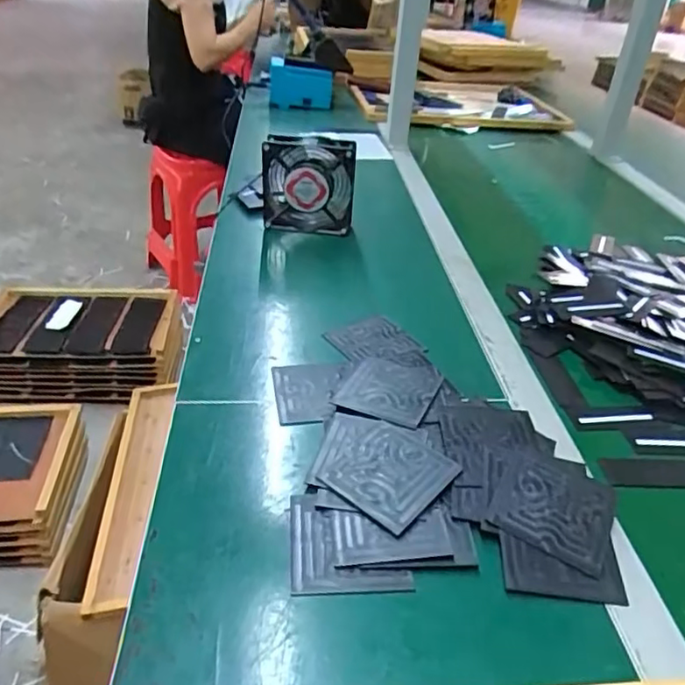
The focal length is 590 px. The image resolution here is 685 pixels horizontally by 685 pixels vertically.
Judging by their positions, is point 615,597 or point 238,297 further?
point 238,297

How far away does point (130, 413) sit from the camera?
118.3 cm

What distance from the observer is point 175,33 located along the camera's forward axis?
63.02 inches

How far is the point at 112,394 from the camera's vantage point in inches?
58.90

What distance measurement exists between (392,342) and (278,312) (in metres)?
0.141

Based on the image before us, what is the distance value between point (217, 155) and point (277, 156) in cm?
101.8

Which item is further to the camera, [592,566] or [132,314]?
[132,314]

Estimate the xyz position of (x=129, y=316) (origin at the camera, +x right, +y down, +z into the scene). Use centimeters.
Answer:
(-57.2, -6.9, 157.7)

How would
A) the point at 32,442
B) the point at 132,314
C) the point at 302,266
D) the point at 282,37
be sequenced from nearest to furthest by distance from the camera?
the point at 302,266 → the point at 32,442 → the point at 132,314 → the point at 282,37

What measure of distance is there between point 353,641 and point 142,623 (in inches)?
5.00

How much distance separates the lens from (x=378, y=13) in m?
2.103

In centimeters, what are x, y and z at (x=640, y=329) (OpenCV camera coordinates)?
(32.8, -1.4, 64.6)

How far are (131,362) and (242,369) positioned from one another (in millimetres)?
992

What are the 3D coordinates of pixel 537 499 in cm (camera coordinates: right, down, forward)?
(14.2, 11.4, 42.8)

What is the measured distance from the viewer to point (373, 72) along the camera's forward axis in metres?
1.520

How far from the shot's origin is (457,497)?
1.409 ft

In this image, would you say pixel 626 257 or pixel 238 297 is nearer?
pixel 238 297

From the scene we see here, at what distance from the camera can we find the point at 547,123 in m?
1.400

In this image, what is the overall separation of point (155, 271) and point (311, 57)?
1017 mm

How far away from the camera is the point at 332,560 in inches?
15.39

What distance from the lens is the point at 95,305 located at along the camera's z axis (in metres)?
1.618

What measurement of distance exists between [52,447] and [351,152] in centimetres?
92.3

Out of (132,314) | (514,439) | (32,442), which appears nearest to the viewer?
(514,439)
